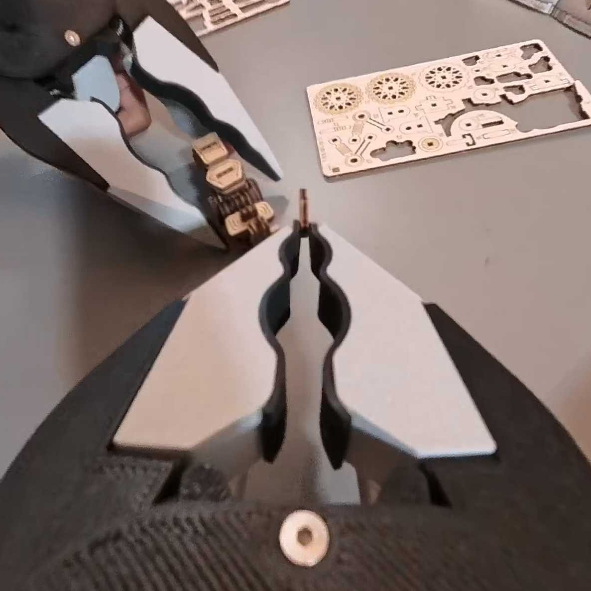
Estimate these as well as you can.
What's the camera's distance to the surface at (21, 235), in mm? 257
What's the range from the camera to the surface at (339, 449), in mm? 78
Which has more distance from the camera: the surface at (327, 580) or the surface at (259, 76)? surface at (259, 76)
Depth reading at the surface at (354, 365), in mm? 80
